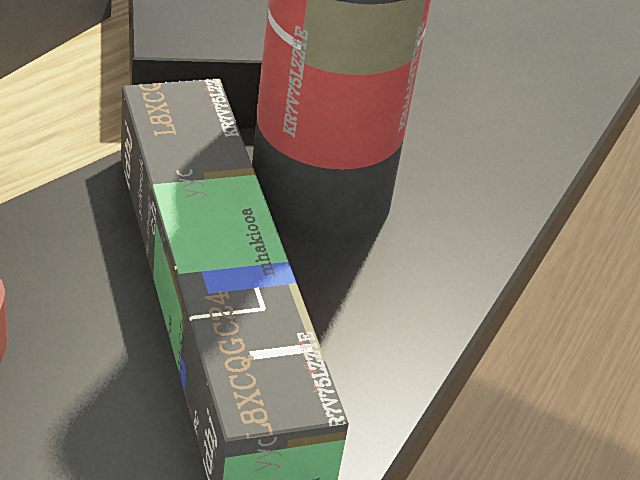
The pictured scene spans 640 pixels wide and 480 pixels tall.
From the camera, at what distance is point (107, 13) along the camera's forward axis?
2.161 feet

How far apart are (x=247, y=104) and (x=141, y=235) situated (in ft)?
0.278

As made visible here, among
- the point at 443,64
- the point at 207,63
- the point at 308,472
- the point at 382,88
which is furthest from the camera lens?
the point at 443,64

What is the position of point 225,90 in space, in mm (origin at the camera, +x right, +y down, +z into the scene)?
(-41, -64, 594)

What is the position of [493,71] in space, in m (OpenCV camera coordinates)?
(0.084, -0.081, 0.665)

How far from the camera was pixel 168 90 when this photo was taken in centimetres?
55.9

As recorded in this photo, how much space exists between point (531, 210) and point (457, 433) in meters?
1.060

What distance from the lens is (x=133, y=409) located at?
0.486m

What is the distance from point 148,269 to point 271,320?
0.086 metres

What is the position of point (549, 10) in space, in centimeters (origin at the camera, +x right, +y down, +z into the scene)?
(11.8, -11.8, 71.2)

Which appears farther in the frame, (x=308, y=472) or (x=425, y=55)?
(x=425, y=55)

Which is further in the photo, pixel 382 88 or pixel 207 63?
pixel 207 63

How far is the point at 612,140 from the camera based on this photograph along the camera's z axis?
66.5cm

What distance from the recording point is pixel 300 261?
55.1cm

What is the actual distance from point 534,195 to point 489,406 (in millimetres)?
1088

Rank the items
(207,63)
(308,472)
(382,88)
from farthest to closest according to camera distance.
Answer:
(207,63) → (382,88) → (308,472)

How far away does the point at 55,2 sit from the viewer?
0.622 m

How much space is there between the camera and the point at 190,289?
0.477 metres

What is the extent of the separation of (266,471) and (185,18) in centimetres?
23.6

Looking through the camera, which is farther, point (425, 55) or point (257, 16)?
point (425, 55)

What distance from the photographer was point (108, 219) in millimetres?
557

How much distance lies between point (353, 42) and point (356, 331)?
4.34 inches

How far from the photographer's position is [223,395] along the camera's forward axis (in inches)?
17.45
